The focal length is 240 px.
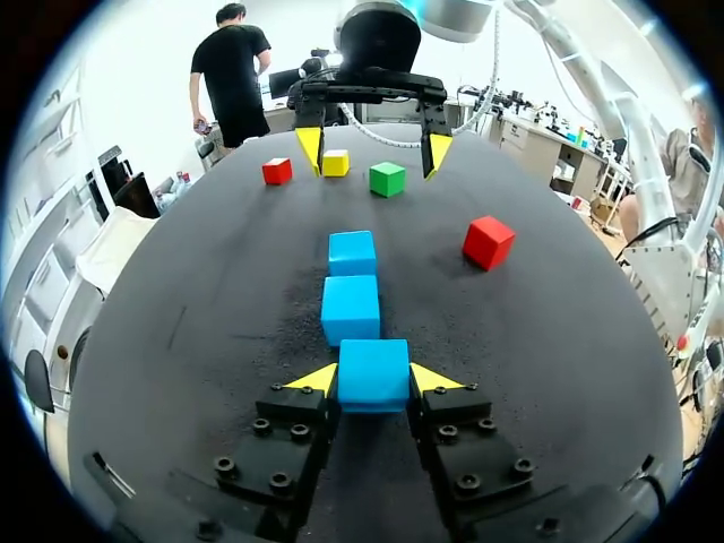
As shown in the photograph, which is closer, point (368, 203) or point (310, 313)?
point (310, 313)

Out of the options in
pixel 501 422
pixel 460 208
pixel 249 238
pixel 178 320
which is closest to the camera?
pixel 501 422

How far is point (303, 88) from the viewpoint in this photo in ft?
0.52

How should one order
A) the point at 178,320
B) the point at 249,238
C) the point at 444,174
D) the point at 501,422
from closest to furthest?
the point at 501,422, the point at 178,320, the point at 249,238, the point at 444,174

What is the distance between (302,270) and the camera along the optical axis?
0.18 metres

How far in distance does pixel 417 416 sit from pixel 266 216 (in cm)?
24.6

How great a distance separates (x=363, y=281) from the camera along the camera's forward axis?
137 millimetres

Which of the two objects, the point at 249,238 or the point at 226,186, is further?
the point at 226,186

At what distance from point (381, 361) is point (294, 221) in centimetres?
18.3

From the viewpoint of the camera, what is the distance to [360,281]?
5.41 inches

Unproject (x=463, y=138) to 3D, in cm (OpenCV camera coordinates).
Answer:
(22.7, -34.8, 49.6)

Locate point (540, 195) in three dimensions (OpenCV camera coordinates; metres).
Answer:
(0.271, -0.132, 0.300)

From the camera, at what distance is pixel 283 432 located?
6.1 cm

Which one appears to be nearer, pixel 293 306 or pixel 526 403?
pixel 526 403

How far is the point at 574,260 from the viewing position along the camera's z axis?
19.5 centimetres

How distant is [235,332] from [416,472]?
0.14 meters

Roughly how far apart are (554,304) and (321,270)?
19.7 cm

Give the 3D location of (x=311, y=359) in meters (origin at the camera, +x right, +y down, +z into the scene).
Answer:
(-0.037, 0.050, 0.134)

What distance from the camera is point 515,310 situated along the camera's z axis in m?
0.15

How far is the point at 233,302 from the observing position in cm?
16.1

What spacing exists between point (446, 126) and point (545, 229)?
17.8 cm

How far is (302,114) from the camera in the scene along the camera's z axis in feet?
0.52

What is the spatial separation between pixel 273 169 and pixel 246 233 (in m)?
0.12
